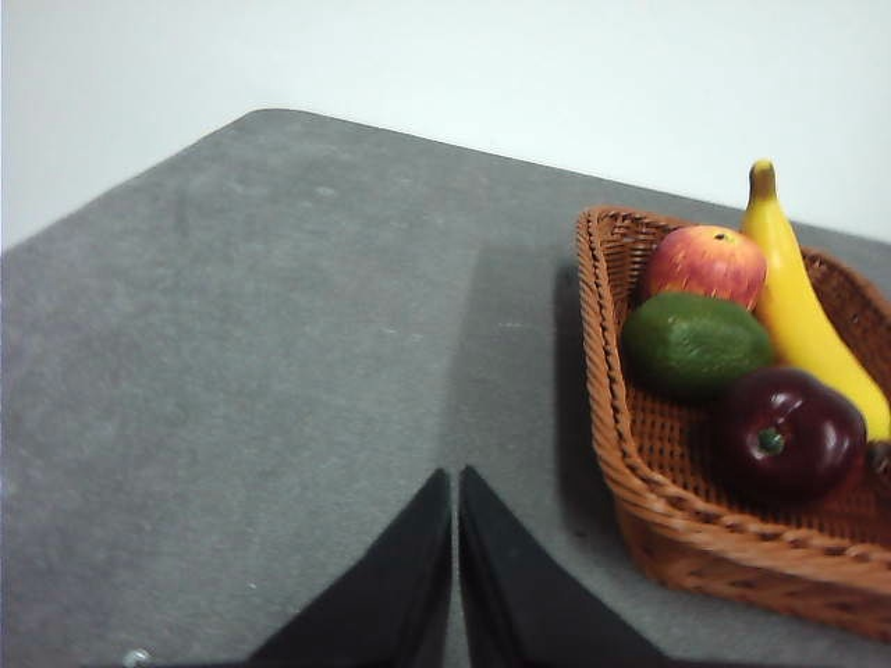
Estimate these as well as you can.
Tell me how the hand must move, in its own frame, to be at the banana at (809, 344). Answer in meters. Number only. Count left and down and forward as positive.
-0.20, 0.06, 0.22
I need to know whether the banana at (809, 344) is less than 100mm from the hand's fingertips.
no
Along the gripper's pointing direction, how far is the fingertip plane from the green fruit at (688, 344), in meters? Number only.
0.19
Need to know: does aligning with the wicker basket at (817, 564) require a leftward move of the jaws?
no
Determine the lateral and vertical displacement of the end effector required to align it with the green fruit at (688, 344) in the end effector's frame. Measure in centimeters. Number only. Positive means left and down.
-12, 5
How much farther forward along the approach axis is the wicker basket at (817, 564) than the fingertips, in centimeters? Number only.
6
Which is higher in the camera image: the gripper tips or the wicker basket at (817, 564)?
the gripper tips
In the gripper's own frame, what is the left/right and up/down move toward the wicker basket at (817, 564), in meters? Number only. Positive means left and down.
-0.11, 0.07
